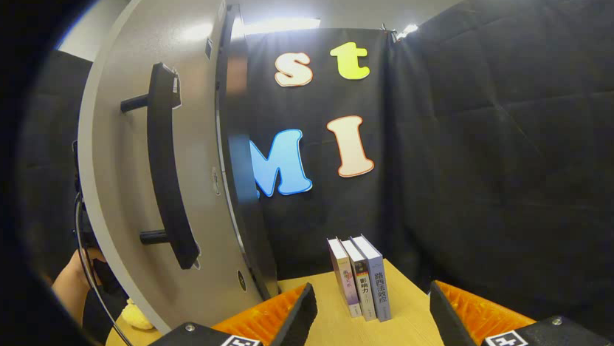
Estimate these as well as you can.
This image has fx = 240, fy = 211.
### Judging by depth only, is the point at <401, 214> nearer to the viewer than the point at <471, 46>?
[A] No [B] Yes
A

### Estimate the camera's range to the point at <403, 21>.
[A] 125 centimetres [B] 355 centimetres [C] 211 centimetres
C

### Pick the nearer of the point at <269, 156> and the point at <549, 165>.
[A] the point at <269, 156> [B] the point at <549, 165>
B

